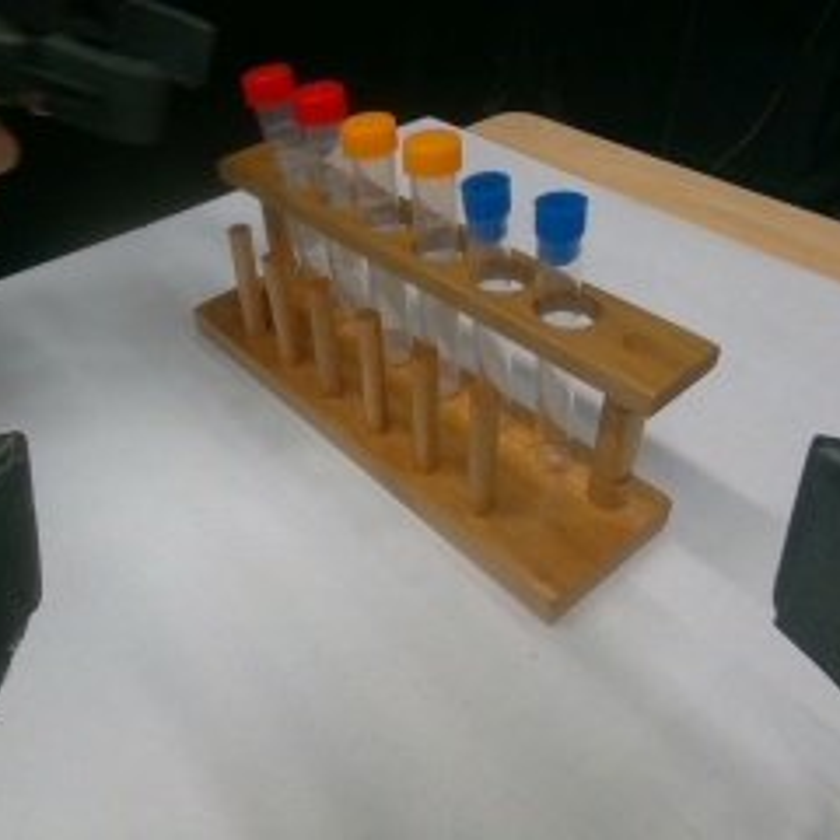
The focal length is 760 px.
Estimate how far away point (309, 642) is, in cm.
26.5
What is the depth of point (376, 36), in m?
1.295
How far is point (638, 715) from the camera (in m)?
0.236
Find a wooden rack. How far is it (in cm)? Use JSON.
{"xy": [547, 526], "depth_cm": 27.6}
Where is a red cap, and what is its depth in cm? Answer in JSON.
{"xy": [271, 82], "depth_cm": 31.1}
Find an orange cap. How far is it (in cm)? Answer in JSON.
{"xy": [435, 148], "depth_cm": 26.3}
